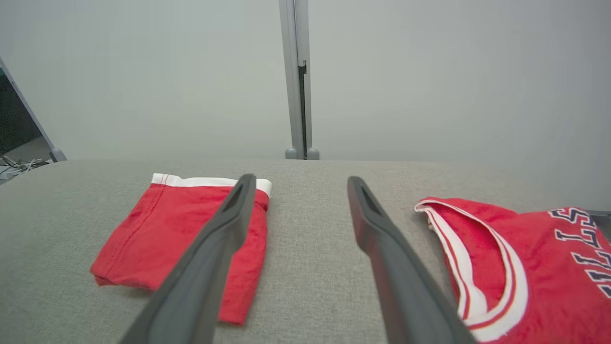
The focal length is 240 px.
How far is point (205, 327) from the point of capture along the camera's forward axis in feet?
0.190

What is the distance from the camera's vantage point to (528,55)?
53.1 centimetres

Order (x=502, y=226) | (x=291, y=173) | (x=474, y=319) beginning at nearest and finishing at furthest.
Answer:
(x=474, y=319) → (x=502, y=226) → (x=291, y=173)

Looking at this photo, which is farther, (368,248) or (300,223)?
(300,223)

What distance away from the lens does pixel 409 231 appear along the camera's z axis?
0.282 meters

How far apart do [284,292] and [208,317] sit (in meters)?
0.185

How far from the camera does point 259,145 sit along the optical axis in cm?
76.8

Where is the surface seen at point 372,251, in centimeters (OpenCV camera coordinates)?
(2.3, 2.8, 7.8)

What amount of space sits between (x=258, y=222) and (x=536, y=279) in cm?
27.5

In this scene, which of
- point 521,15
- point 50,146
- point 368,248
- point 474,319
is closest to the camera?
point 368,248

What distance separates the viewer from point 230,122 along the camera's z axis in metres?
0.735

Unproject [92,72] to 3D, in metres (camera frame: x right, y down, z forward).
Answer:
(-0.666, -0.300, 0.707)

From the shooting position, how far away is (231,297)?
199 mm

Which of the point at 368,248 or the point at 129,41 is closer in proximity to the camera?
the point at 368,248

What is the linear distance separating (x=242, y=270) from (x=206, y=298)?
0.175 meters

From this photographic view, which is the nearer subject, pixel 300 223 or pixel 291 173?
pixel 300 223

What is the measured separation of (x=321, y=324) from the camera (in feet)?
0.657

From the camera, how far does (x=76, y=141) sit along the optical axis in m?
0.868

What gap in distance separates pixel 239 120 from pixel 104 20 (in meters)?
0.451

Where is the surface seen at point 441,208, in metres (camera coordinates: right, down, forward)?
(0.167, 0.049, 0.283)

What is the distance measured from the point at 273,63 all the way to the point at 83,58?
60.2cm

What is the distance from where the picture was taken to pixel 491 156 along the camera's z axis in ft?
2.224

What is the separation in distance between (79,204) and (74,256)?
130mm
